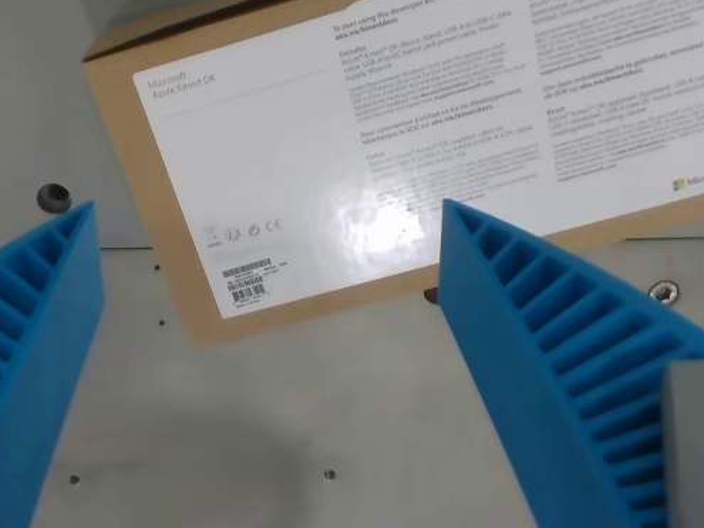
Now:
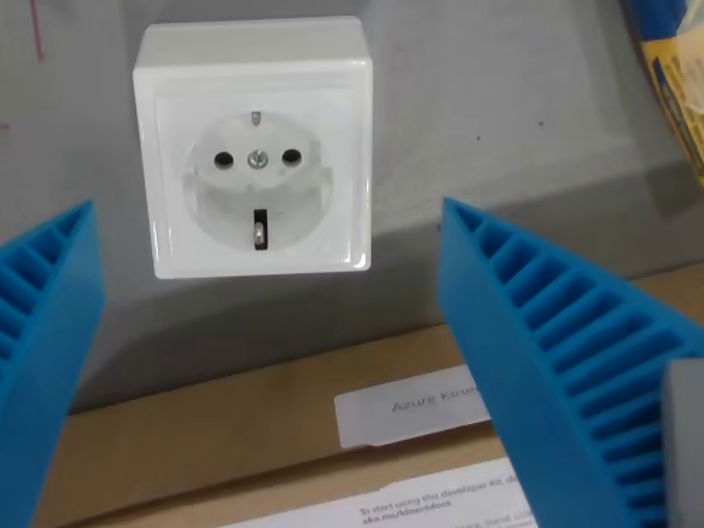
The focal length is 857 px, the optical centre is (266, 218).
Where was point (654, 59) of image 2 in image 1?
out of view
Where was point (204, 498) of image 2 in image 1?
[221, 20]
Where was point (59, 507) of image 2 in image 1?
[116, 41]
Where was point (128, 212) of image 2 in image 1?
out of view
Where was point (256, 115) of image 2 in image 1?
out of view
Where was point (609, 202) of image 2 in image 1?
out of view
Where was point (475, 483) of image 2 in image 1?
[415, 0]
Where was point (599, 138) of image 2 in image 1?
out of view
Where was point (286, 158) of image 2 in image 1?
out of view
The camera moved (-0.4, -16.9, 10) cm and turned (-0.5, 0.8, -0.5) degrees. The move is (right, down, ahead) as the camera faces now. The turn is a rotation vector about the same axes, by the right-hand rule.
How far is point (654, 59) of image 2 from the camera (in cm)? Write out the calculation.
In image 1: out of view, so can't triangulate
Estimated depth ≈ 24.1 cm
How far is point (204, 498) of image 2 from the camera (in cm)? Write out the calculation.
In image 1: (221, 20)
Lens distortion: small
Without the rotation = (221, 20) rotated by (0.5, -0.8, 0.5) degrees = (211, 12)
Shift in y = 12 − 498 = -486 px
Pixels from centre = 12 − 218 = -206 px
Depth = (focal length × move down − pixels from centre × move ahead) ÷ shift = (857 × (-16.9) − (-206) × 10) ÷ (-486) = (-14483.3 − (-2060)) ÷ (-486) = -12423.3 ÷ (-486) = 25.6 cm
